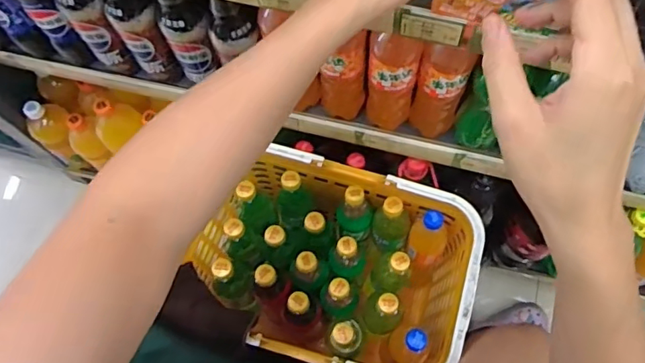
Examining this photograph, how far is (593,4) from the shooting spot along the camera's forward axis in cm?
23.6

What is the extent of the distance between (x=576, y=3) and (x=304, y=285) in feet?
2.067

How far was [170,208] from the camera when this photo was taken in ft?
1.078

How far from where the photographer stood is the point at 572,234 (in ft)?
0.842

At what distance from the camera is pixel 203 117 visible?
0.336 m

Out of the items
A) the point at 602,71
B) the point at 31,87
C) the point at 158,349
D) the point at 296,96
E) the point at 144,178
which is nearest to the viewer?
the point at 602,71

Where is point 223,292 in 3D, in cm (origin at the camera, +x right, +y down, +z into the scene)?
(-16.0, 18.1, 85.4)

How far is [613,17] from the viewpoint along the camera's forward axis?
23.2 centimetres

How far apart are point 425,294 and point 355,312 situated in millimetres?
221

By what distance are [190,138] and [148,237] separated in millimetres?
65

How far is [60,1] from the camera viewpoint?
0.659m

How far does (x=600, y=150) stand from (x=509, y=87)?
5.4 centimetres

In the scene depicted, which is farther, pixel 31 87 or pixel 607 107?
pixel 31 87

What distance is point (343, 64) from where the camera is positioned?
2.043 feet

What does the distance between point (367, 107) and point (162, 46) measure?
0.284 metres

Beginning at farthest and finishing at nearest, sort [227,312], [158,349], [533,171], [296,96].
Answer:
[227,312] → [158,349] → [296,96] → [533,171]

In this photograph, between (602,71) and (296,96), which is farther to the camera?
(296,96)

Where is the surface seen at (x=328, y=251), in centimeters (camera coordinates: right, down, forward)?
(1.0, 11.4, 84.0)

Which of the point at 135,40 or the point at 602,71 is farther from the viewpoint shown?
the point at 135,40

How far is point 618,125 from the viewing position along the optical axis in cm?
23.6

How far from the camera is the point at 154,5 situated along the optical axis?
646 millimetres

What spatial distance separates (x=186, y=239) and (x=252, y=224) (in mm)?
524

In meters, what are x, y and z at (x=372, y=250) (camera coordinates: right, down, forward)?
(0.083, 0.113, 0.843)
